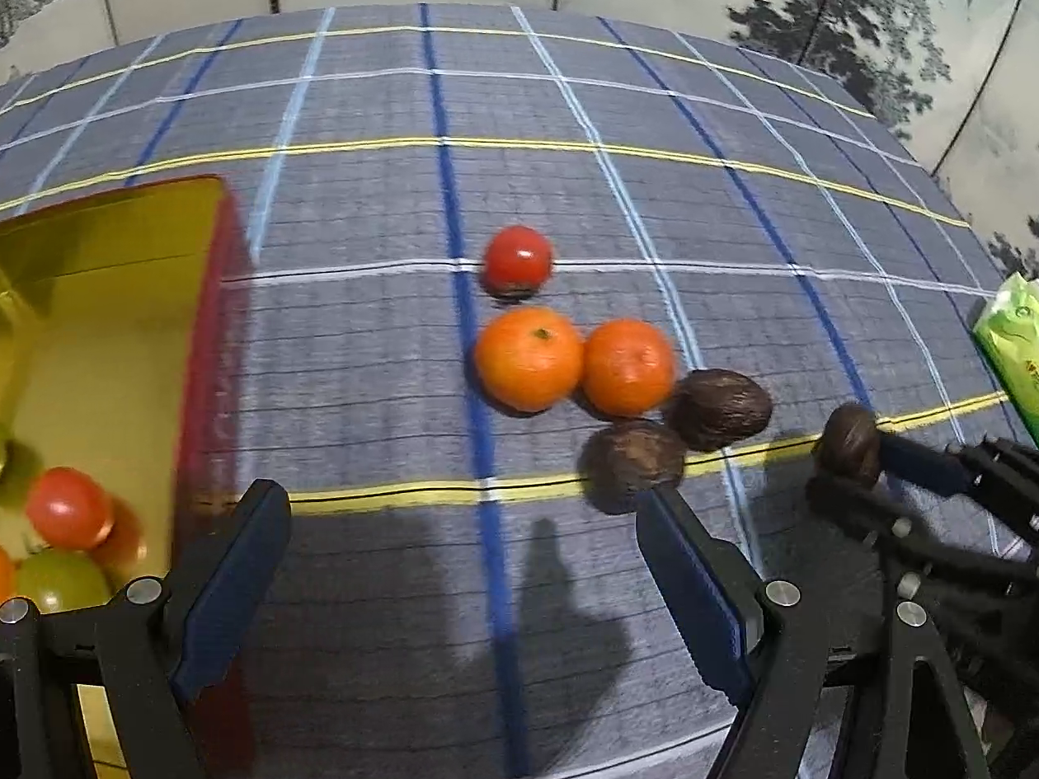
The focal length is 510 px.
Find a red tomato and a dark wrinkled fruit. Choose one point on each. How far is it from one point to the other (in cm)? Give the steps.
Red tomato: pixel (516, 265), depth ≈ 21.0 cm
Dark wrinkled fruit: pixel (717, 406), depth ≈ 17.3 cm
Gap across the image ≈ 9.3 cm
Depth gap = 21.0 − 17.3 = 3.7 cm
Distance = √(gap across the image² + depth gap²) = √(9.3² + 3.7²) = 10.0 cm
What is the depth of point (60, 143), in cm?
30.0
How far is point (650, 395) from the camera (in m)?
0.181
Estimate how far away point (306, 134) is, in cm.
29.7
